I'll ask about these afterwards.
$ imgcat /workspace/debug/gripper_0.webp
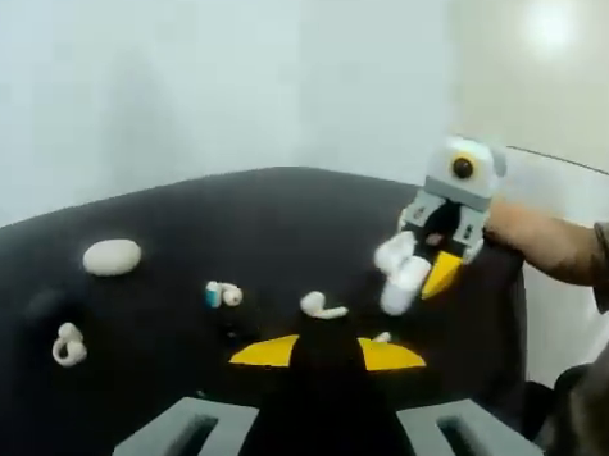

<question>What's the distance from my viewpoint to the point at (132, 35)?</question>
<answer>39.3 cm</answer>
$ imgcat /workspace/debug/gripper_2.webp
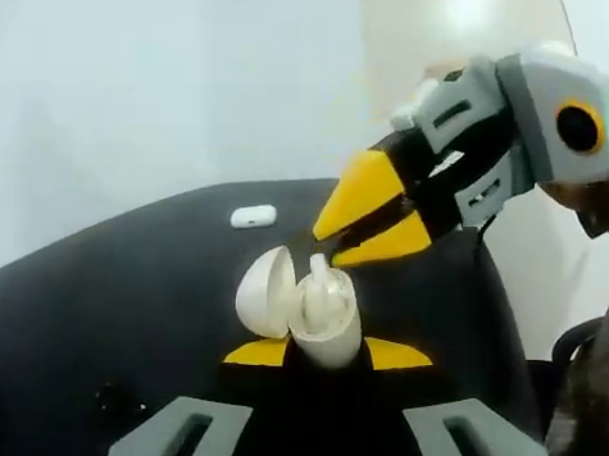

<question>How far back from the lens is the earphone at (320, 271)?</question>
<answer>11.0 cm</answer>
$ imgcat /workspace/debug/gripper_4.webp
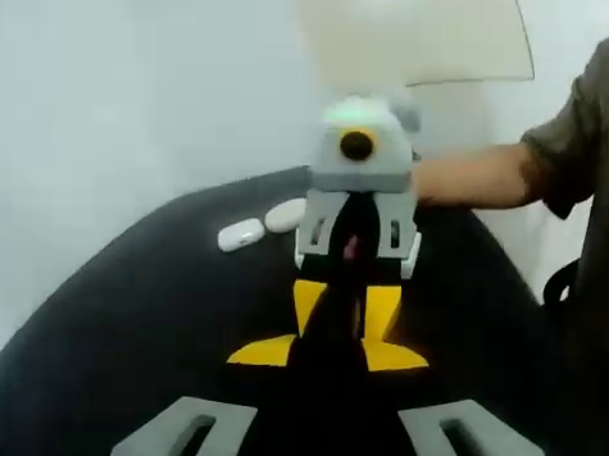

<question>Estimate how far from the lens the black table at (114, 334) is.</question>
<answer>21.1 cm</answer>
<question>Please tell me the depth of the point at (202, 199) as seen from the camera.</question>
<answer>63.0 cm</answer>
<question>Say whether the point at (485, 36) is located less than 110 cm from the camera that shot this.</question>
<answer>yes</answer>
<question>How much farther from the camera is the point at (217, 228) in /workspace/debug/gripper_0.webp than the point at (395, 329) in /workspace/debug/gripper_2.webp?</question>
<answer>20.4 cm</answer>
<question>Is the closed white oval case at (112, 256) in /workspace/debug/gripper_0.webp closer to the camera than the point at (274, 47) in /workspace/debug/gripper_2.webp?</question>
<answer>yes</answer>
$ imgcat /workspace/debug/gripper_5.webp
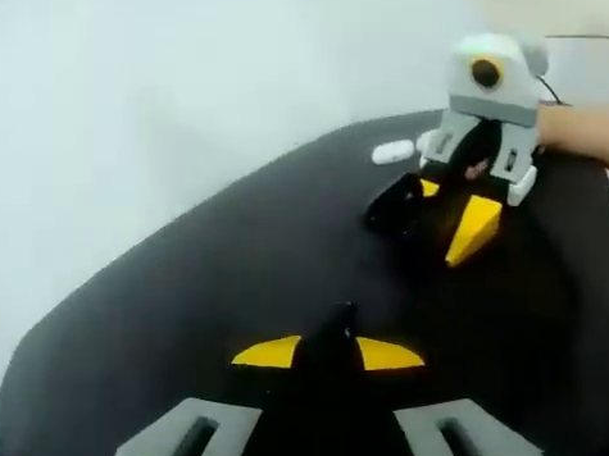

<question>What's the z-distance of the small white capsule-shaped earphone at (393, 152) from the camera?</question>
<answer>33.9 cm</answer>
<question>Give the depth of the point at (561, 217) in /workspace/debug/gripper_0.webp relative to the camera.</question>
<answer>46.5 cm</answer>
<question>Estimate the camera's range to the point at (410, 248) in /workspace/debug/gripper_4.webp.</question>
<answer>17.6 cm</answer>
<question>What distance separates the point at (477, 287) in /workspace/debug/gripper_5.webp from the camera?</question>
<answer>12.3 cm</answer>
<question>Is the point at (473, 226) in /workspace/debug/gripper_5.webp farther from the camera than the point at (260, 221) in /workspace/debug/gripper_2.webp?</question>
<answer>no</answer>
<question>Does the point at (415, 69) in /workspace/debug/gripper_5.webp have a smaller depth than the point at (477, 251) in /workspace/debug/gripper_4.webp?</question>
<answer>no</answer>
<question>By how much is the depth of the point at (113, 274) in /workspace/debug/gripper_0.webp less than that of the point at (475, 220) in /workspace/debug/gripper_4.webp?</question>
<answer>3.6 cm</answer>
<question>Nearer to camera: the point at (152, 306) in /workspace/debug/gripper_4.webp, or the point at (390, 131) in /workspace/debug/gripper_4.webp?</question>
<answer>the point at (390, 131) in /workspace/debug/gripper_4.webp</answer>
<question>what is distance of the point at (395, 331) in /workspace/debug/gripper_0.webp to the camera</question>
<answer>16.9 cm</answer>
